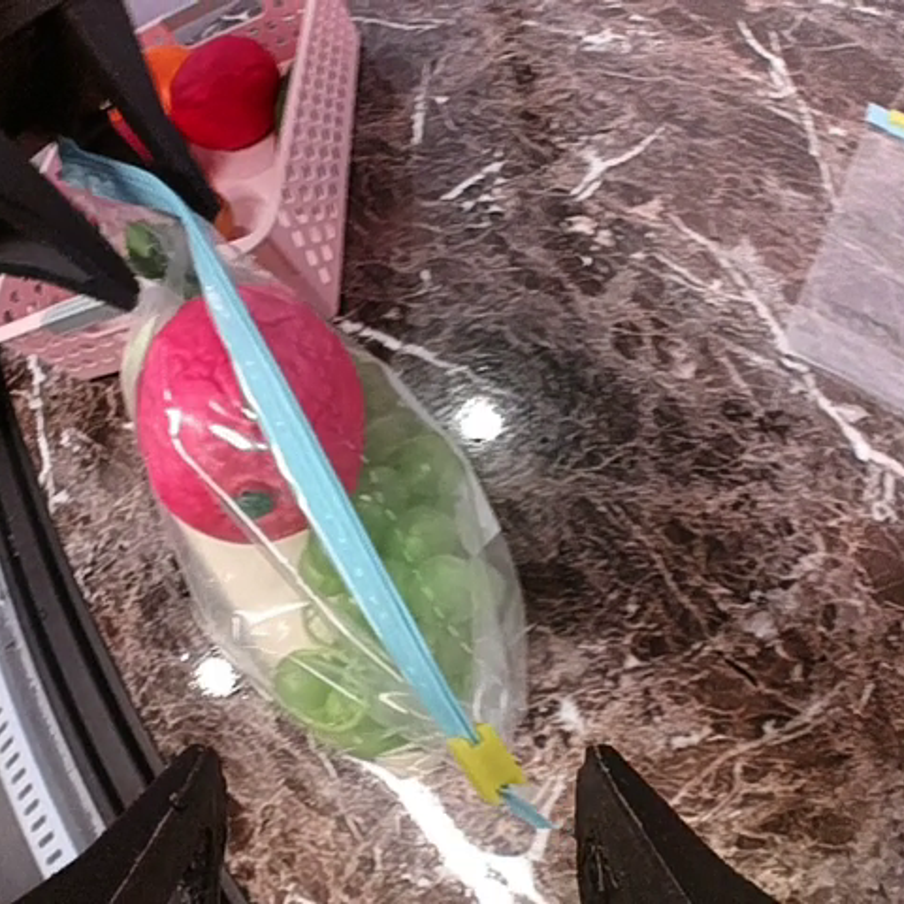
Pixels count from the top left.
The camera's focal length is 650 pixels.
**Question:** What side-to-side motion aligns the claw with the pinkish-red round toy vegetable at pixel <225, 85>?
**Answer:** Left 11.1 cm

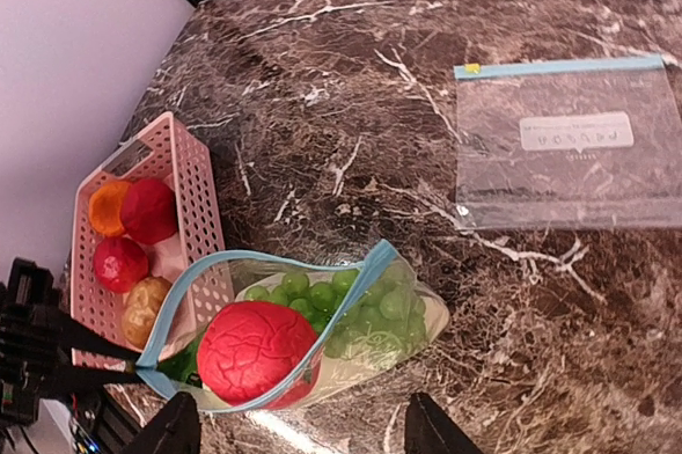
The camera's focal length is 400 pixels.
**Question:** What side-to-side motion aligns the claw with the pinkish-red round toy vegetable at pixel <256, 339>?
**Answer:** Left 2.3 cm

